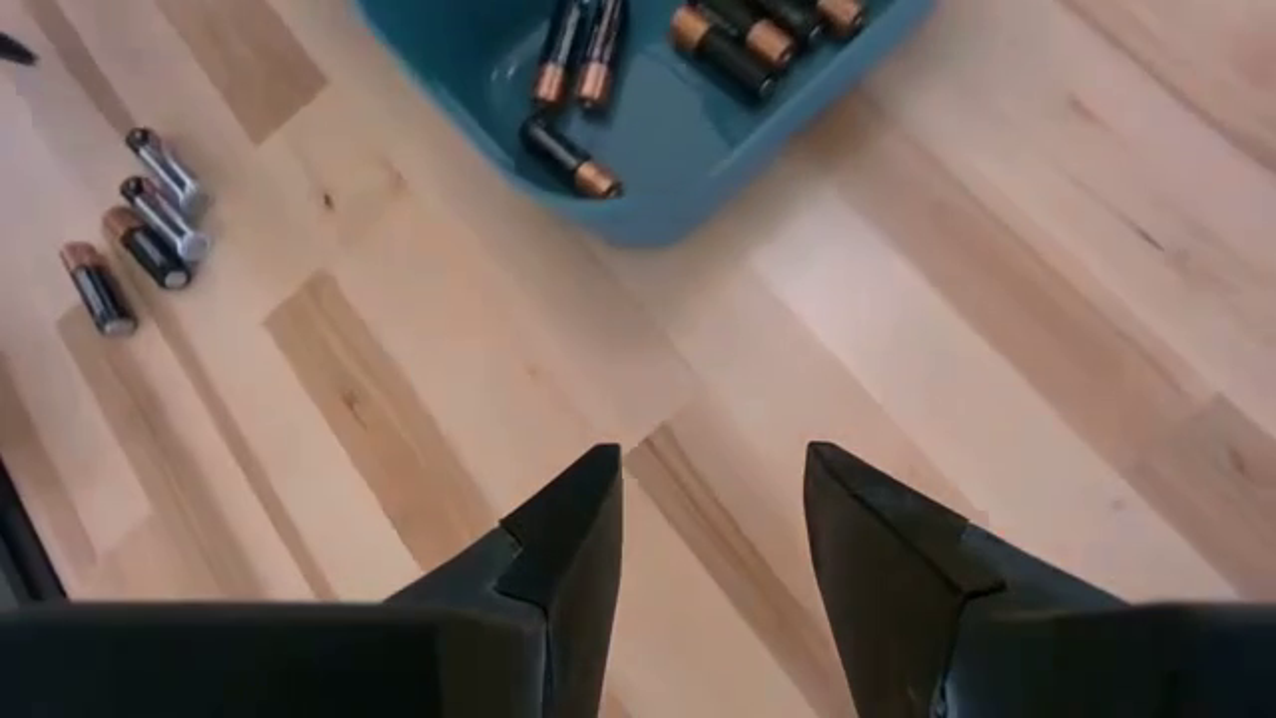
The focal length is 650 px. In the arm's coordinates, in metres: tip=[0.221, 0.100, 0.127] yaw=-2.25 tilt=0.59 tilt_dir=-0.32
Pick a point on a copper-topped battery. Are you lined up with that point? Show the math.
Copper-topped battery: pixel (551, 148)
Where the gripper would land: (758, 484)
Error right in the picture ≈ -0.078 m
Error up in the picture ≈ 0.132 m
Picture right, in the arm's axes = (cos(yaw), sin(yaw)) = (cos(-2.25), sin(-2.25)) = (-0.628, -0.778)
Picture up, in the arm's axes = (-sin(yaw), cos(yaw)) = (0.778, -0.628)
Move = error right × picture right + error up × picture up = -0.078 × (-0.628, -0.778) + 0.132 × (0.778, -0.628) = (0.152, -0.022) m
New position = tip + move = (0.221, 0.100) + (0.152, -0.022) = (0.373, 0.078) m
Distance to move = √(0.152² + (-0.022)²) = 0.154 m
Lined up (within 0.02 m)? 0.154 ≥ 0.02, so no
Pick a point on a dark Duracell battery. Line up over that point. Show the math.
Dark Duracell battery: pixel (82, 258)
Where the gripper would land: (758, 484)
Error right in the picture ≈ -0.307 m
Error up in the picture ≈ 0.102 m
Picture right, in the arm's axes = (cos(yaw), sin(yaw)) = (cos(-2.25), sin(-2.25)) = (-0.628, -0.778)
Picture up, in the arm's axes = (-sin(yaw), cos(yaw)) = (0.778, -0.628)
Move = error right × picture right + error up × picture up = -0.307 × (-0.628, -0.778) + 0.102 × (0.778, -0.628) = (0.272, 0.175) m
New position = tip + move = (0.221, 0.100) + (0.272, 0.175) = (0.493, 0.275) m
Distance to move = √(0.272² + 0.175²) = 0.323 m
Lined up before the move (within 0.02 m)? 0.323 ≥ 0.02, so no
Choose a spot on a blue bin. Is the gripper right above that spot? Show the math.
Blue bin: pixel (684, 142)
Where the gripper would land: (758, 484)
Error right in the picture ≈ -0.026 m
Error up in the picture ≈ 0.136 m
Picture right, in the arm's axes = (cos(yaw), sin(yaw)) = (cos(-2.25), sin(-2.25)) = (-0.628, -0.778)
Picture up, in the arm's axes = (-sin(yaw), cos(yaw)) = (0.778, -0.628)
Move = error right × picture right + error up × picture up = -0.026 × (-0.628, -0.778) + 0.136 × (0.778, -0.628) = (0.122, -0.065) m
New position = tip + move = (0.221, 0.100) + (0.122, -0.065) = (0.343, 0.035) m
Distance to move = √(0.122² + (-0.065)²) = 0.138 m
Lined up (within 0.02 m)? 0.138 ≥ 0.02, so no
